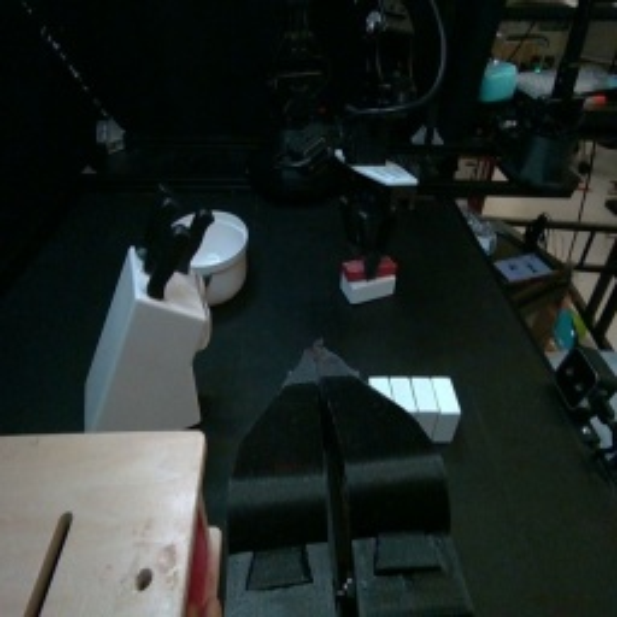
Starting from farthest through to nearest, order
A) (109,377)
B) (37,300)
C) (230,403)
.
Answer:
(37,300) > (230,403) > (109,377)

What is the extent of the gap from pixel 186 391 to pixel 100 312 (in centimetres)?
21.2

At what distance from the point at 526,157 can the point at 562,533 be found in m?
0.594

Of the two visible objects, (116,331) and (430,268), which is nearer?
(116,331)

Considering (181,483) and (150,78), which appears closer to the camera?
(181,483)

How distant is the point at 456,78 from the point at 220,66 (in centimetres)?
51.3

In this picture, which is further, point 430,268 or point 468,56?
point 468,56

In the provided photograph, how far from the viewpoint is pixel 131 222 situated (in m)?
0.619

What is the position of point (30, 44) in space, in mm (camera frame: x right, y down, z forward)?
(-426, -306, 572)

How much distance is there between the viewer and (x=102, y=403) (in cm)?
32.1

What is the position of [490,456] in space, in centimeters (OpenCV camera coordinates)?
(18.4, 11.1, 38.2)

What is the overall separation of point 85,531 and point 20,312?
38.1 cm

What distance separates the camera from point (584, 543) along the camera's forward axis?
0.332 metres

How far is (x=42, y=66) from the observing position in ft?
1.966

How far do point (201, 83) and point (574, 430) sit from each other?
78.2cm

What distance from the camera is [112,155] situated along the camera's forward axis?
30.78 inches

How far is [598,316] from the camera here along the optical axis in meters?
1.704

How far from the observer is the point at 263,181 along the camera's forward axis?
68.5cm

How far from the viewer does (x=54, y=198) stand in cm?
62.4

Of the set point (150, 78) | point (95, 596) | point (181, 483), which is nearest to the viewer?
point (95, 596)

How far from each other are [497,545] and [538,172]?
618 mm

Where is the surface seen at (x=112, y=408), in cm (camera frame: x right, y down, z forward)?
(-17.1, 6.3, 32.5)

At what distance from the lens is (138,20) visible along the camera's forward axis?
0.720 meters
